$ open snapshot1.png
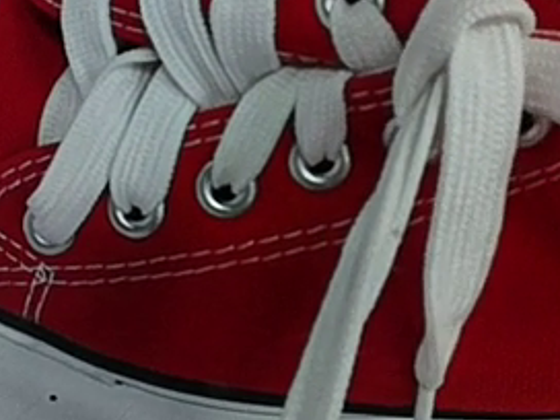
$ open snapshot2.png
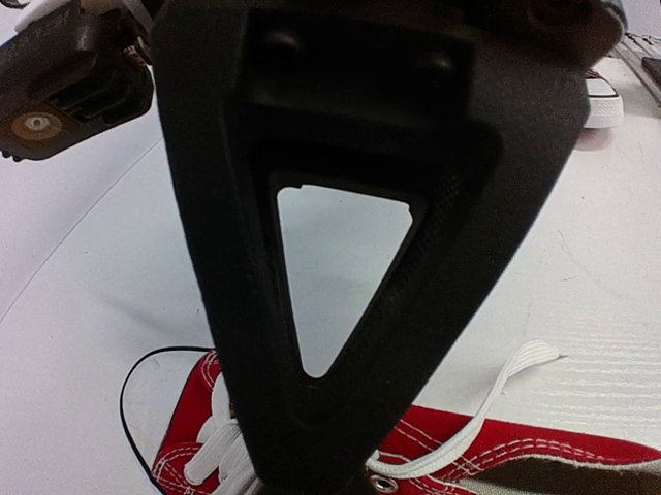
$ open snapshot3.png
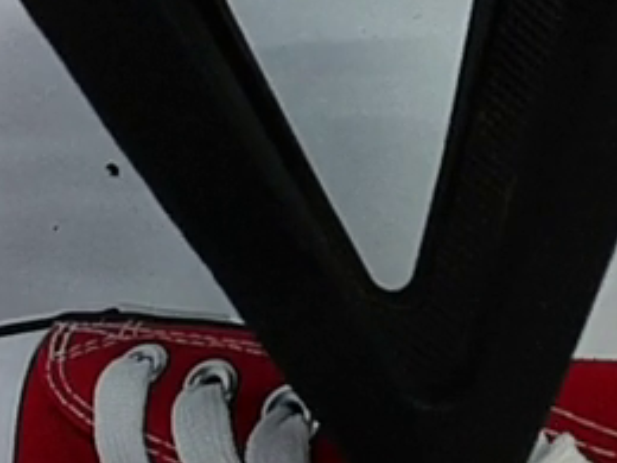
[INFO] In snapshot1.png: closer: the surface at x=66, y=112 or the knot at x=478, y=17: knot at x=478, y=17
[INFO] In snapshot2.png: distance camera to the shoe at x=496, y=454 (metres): 0.076
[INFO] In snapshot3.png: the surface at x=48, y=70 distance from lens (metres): 0.244
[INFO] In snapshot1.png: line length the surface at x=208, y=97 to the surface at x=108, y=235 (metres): 0.030
